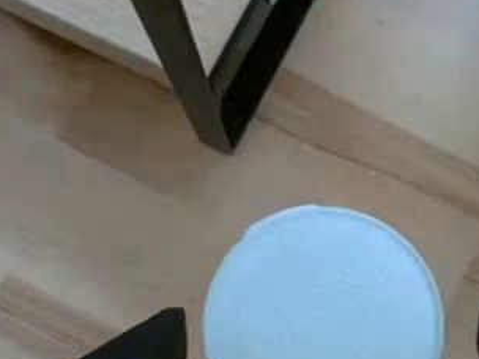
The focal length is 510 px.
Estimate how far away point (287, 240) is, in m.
0.100
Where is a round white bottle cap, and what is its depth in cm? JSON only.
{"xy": [323, 345], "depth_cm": 9.6}
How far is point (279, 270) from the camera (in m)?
0.099
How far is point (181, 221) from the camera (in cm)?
16.5
